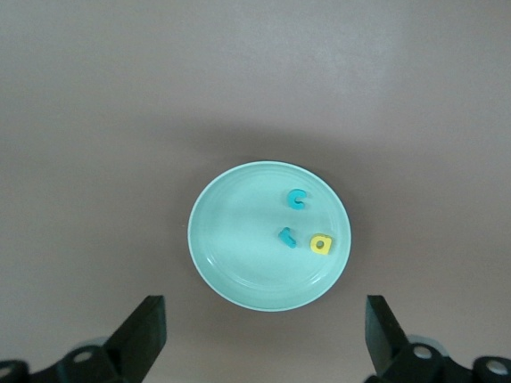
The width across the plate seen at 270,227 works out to 19.6 centimeters.
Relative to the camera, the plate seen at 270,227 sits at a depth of 43.9 centimeters.
